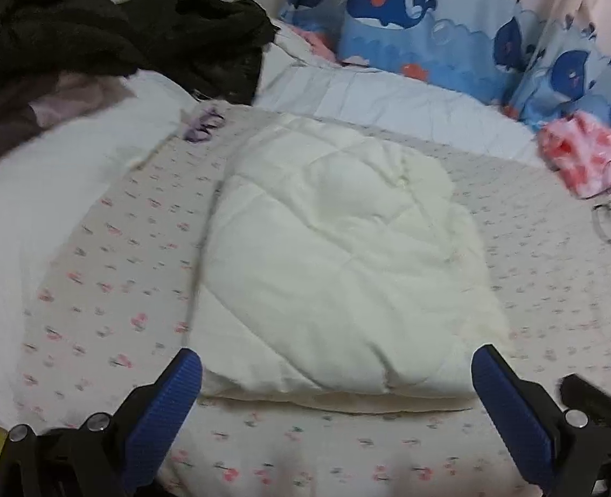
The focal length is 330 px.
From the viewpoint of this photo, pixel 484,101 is 105 cm away.
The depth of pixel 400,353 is 21 cm.
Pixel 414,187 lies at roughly 32 cm from the camera.
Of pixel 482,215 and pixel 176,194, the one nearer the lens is pixel 176,194.
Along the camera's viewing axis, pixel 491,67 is 96 cm out.
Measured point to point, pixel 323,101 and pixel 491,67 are 72 cm apart.
